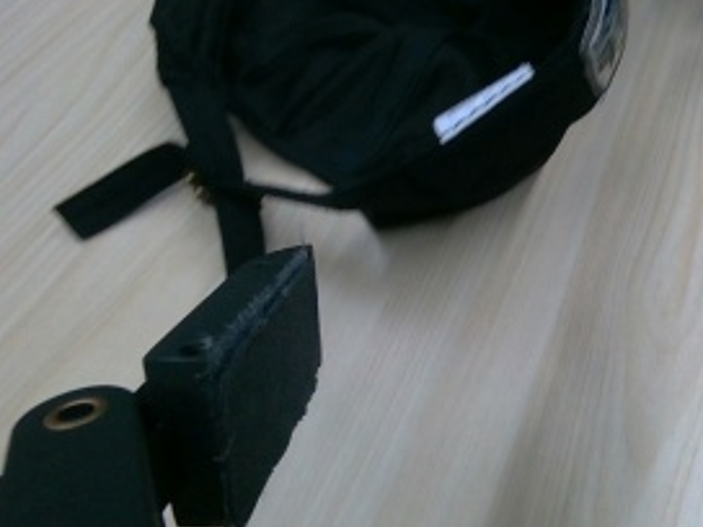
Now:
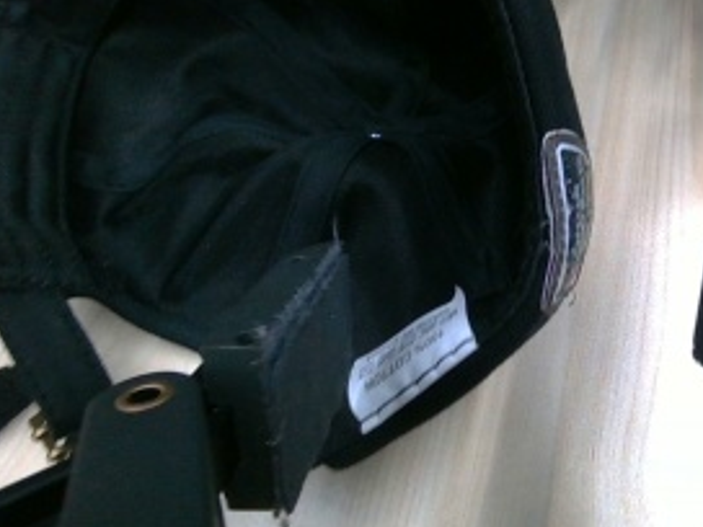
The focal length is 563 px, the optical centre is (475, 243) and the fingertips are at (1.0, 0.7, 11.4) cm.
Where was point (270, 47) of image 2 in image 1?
out of view
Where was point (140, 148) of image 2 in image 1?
[277, 35]
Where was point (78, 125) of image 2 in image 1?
[237, 9]
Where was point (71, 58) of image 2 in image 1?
out of view
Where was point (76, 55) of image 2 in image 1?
out of view
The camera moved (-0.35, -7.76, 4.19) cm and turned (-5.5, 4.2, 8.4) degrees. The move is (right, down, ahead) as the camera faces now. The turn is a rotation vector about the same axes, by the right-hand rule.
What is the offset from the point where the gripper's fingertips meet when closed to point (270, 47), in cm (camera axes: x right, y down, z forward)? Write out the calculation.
In image 1: out of view, so can't triangulate
Depth ≈ 22.1 cm
Right of the camera = (x − centre x) × depth ÷ focal length = (270 − 475) × 22.1 ÷ 563 = -8.0 cm
Down from the camera = (y − centre y) × depth ÷ focal length = (47 − 243) × 22.1 ÷ 563 = -7.7 cm
From the fingertips = (right, down, depth) − fingertips = (-8.0, -7.7, 22.1) − (1.0, 0.7, 11.4) = (-9.0, -8.4, 10.7) cm
Is that point where the fingertips would close? no
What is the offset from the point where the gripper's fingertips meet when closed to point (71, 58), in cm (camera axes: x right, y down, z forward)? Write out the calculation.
In image 1: out of view, so can't triangulate
Depth ≈ 20.3 cm
Right of the camera ≈ -14.8 cm
Down from the camera ≈ -6.8 cm
From the fingertips = (right, down, depth) − fingertips = (-14.8, -6.8, 20.3) − (1.0, 0.7, 11.4) = (-15.8, -7.5, 8.9) cm
Is that point where the fingertips would close? no
